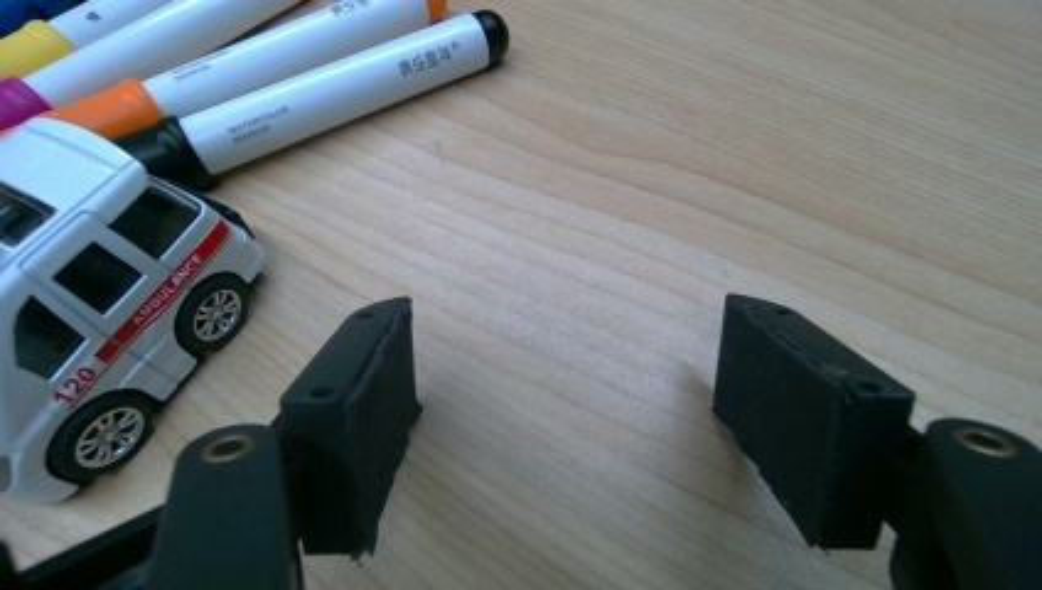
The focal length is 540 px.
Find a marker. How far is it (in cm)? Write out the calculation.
Position in the image: (190, 148)
Edges: (307, 71), (328, 129)
Size in the image = √((328 - 307)² + (129 - 71)²) = 62 px
Real size ≈ 1.5 cm
Depth = focal length × real size / size in the image = 540 × 1.5 / 62 = 13.1 cm
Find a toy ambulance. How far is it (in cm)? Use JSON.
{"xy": [131, 259], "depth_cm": 9.1}
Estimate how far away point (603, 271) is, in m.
0.124
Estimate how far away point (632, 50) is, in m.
0.166
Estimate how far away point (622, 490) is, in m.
0.099
